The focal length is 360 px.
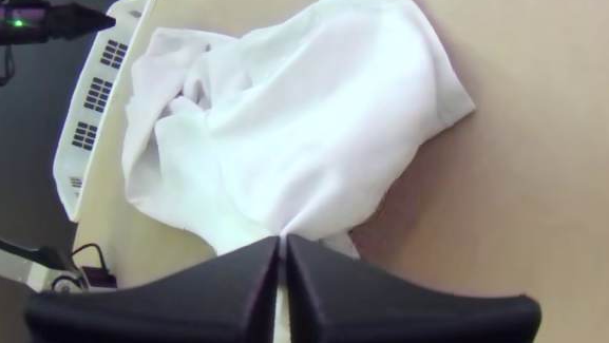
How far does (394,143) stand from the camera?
218mm

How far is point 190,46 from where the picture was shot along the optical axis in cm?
42.9

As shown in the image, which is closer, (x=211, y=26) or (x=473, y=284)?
(x=473, y=284)

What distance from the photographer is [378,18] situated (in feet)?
0.82

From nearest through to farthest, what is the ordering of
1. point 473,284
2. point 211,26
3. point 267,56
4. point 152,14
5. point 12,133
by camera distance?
1. point 473,284
2. point 267,56
3. point 211,26
4. point 152,14
5. point 12,133

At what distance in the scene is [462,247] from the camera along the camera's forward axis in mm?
227

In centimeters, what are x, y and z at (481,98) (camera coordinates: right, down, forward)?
(12.9, -5.1, 23.6)

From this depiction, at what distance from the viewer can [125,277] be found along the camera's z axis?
1.668 ft

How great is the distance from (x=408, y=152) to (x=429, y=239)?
6.6cm

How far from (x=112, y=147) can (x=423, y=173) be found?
587 mm

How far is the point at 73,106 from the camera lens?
92.7 centimetres

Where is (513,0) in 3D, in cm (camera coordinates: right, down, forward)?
(16.6, -13.0, 22.6)

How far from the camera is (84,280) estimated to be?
47.9 cm

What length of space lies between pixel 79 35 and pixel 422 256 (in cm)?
45.7

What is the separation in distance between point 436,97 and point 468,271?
0.399 ft

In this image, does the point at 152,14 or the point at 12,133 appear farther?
the point at 12,133

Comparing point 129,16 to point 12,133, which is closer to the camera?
point 129,16

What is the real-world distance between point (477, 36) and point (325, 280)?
25.4cm

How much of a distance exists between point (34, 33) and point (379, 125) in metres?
0.42

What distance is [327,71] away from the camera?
0.834ft

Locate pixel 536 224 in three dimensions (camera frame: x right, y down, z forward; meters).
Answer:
(0.150, 0.036, 0.198)

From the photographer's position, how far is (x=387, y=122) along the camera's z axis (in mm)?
216

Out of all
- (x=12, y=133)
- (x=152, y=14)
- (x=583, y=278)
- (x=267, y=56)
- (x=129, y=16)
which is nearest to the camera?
(x=583, y=278)
